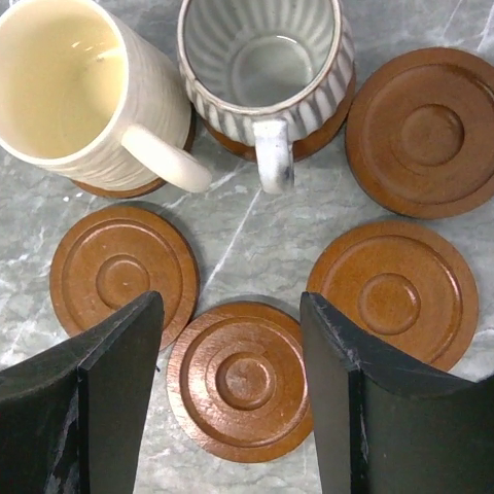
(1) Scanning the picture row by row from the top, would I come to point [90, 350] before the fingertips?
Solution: No.
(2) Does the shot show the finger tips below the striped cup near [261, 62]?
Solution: Yes.
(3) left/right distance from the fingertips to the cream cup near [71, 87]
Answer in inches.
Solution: Approximately 4.6 inches left.
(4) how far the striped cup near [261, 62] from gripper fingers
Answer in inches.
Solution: Something like 8.1 inches.
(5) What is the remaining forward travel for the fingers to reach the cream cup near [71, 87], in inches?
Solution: The cream cup near [71, 87] is 7.8 inches ahead.
